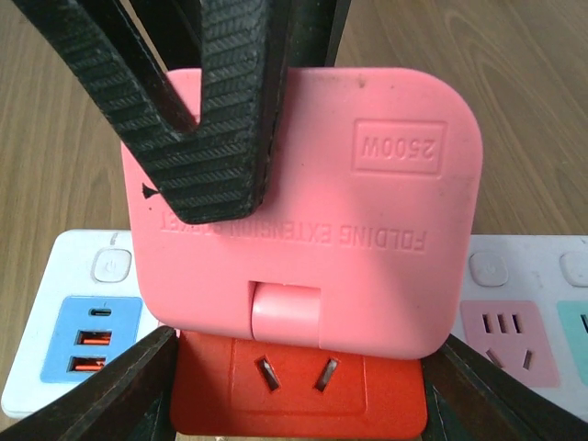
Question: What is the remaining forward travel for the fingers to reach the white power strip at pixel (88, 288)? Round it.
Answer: 0.05 m.

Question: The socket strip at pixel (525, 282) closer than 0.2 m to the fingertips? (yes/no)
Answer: Yes.

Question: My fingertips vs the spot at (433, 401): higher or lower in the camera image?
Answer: Higher.

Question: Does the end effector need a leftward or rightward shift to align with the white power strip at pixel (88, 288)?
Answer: Left.

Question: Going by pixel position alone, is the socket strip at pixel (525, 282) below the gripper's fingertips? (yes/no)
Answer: No.

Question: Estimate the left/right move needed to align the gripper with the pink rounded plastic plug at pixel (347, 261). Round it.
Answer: Right: 0.01 m.

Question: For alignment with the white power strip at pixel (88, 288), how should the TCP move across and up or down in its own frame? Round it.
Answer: Left: 0.09 m / down: 0.02 m.

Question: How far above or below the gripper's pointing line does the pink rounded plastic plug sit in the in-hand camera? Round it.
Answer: Up: 0.04 m.

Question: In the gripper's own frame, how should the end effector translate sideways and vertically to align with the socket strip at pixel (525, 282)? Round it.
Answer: Right: 0.10 m / down: 0.02 m.

